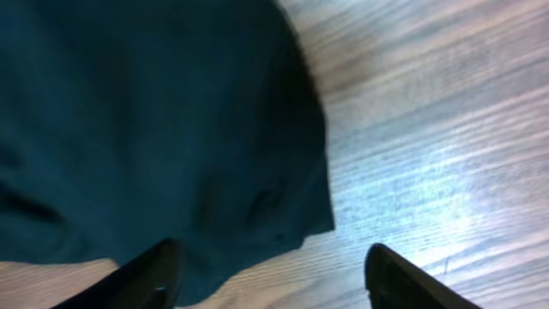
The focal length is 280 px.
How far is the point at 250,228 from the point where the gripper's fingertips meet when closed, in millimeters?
79

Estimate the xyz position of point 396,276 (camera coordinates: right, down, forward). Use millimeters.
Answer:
(32, 32, 73)

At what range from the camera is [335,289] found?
0.196 m

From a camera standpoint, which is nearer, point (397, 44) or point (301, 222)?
point (397, 44)

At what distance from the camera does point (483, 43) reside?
0.124 metres

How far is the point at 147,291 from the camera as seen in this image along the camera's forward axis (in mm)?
72

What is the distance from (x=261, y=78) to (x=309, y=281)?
0.473 ft

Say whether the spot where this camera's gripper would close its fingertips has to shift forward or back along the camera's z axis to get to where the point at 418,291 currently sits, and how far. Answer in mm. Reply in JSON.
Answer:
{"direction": "back", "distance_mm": 32}

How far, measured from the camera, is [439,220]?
16.1 centimetres

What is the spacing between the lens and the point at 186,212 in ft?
0.559

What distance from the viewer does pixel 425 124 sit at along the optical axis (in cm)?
14.2

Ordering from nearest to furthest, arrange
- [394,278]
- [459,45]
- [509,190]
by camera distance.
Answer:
[394,278], [459,45], [509,190]

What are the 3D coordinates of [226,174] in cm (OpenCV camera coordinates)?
(-2.8, 1.1, 15.8)

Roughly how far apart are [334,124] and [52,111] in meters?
0.156

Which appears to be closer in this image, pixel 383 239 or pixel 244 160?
pixel 244 160

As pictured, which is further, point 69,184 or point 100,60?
point 69,184

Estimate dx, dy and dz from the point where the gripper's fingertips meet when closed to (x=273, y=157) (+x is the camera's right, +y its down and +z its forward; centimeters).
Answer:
(0.0, -3.3, 5.7)

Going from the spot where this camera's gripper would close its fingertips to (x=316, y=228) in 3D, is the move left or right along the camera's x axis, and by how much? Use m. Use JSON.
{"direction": "right", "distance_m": 0.027}

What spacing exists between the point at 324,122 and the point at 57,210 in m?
0.186

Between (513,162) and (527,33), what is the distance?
0.062 metres

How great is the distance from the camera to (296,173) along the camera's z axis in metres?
0.158

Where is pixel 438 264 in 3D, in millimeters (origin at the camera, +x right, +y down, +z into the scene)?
(102, 69, 173)

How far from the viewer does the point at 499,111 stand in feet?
0.437

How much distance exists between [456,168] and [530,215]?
50 millimetres

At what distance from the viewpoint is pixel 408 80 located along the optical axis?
5.32 inches

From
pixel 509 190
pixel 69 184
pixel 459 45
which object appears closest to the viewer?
pixel 459 45

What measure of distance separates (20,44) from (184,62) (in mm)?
87
